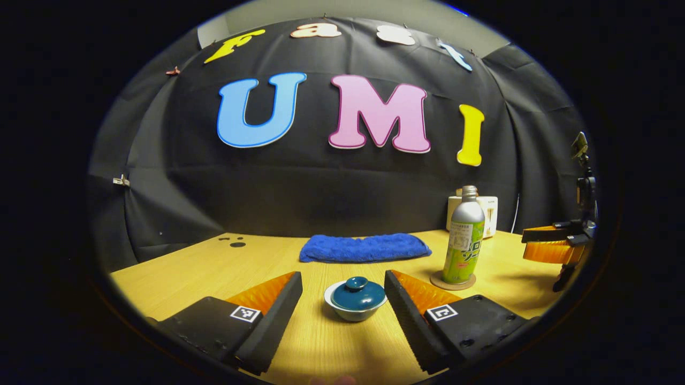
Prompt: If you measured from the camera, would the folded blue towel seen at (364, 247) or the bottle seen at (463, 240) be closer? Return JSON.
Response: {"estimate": "bottle"}

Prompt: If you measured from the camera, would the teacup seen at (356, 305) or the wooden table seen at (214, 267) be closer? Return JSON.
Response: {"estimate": "teacup"}

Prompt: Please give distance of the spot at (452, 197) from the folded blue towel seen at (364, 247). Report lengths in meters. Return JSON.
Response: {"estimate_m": 0.443}

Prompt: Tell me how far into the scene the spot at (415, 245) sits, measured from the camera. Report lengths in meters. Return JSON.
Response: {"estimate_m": 0.386}

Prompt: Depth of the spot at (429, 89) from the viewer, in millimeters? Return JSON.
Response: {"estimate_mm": 500}

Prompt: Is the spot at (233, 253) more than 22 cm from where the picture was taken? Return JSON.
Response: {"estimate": true}

